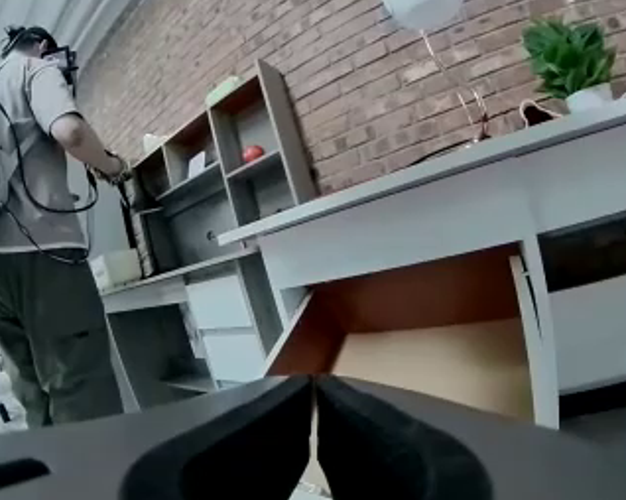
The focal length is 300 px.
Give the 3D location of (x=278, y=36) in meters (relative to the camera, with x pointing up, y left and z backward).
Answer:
(0.798, 0.131, -0.947)

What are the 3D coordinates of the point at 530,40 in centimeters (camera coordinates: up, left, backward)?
(48.4, -51.7, -50.5)

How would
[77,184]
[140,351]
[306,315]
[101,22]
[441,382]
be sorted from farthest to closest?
[101,22] → [77,184] → [140,351] → [306,315] → [441,382]

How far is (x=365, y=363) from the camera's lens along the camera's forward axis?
1.333 ft

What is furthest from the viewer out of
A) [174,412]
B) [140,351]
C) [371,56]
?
[140,351]

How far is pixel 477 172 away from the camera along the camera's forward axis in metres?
0.259

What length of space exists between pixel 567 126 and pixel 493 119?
655mm

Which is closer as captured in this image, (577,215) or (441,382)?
(577,215)

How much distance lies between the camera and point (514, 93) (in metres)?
0.639

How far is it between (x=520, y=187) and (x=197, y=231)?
1278 millimetres

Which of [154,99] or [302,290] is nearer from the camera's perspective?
[302,290]

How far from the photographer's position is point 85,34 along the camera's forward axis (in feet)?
4.830

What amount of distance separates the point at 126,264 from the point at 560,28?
1.522 meters

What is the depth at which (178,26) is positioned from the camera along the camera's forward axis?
119.9 cm

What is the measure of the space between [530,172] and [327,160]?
75.6cm

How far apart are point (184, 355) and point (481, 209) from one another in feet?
4.596

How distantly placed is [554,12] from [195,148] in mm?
1372

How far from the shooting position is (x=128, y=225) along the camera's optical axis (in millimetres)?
1568

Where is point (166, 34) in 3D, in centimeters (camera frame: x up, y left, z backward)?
(113.8, 79.2, -125.4)

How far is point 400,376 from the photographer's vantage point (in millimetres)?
359

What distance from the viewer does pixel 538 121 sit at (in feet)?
0.890

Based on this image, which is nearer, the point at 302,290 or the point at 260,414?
the point at 260,414

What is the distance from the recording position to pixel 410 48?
2.443 feet
